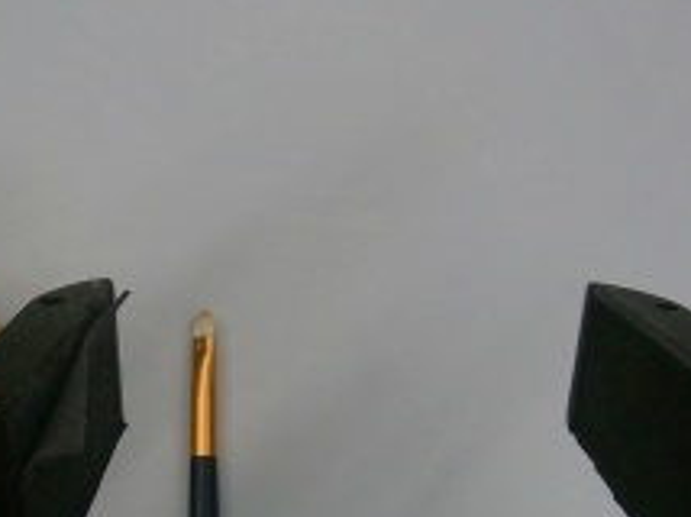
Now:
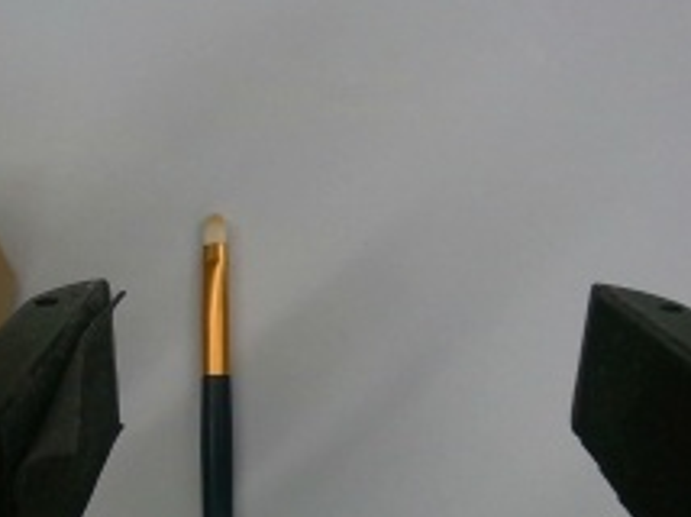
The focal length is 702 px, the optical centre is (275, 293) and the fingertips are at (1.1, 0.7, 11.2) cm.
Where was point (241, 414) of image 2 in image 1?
[228, 497]
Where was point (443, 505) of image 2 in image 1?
out of view
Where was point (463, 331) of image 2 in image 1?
[443, 418]
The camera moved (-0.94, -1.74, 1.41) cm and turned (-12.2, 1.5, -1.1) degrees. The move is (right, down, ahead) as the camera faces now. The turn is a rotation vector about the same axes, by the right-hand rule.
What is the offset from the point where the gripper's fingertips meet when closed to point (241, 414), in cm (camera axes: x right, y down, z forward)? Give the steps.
In image 1: (228, 497)
Lens distortion: small
Corrected for the turn = (228, 497) rotated by (12.2, -1.5, 1.1) degrees = (209, 341)
Parallax in y = 341 − 414 = -73 px
Pixels from centre = 341 − 293 = 48 px
Depth = (focal length × move down − pixels from centre × move ahead) ÷ parallax = (702 × (-1.74) − 48 × 1.41) ÷ (-73) = (-1221.48 − 67.68) ÷ (-73) = -1289.16 ÷ (-73) = 17.7 cm
Right of the camera = (x − centre x) × depth ÷ focal length = (241 − 275) × 17.7 ÷ 702 = -0.9 cm
Down from the camera = (y − centre y) × depth ÷ focal length = (414 − 293) × 17.7 ÷ 702 = 3.1 cm
From the fingertips = (right, down, depth) − fingertips = (-0.9, 3.1, 17.7) − (1.1, 0.7, 11.2) = (-2.0, 2.4, 6.5) cm
Would closing now pinch that exact spot? no
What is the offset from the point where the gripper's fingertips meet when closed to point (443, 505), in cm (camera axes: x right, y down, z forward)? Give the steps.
In image 1: out of view, so can't triangulate
Depth by eye ≈ 17.6 cm
Right of the camera = (x − centre x) × depth ÷ focal length = (443 − 275) × 17.6 ÷ 702 = 4.2 cm
Down from the camera = (y − centre y) × depth ÷ focal length = (505 − 293) × 17.6 ÷ 702 = 5.3 cm
From the fingertips = (right, down, depth) − fingertips = (4.2, 5.3, 17.6) − (1.1, 0.7, 11.2) = (3.1, 4.6, 6.4) cm
Would closing now pinch that exact spot? no
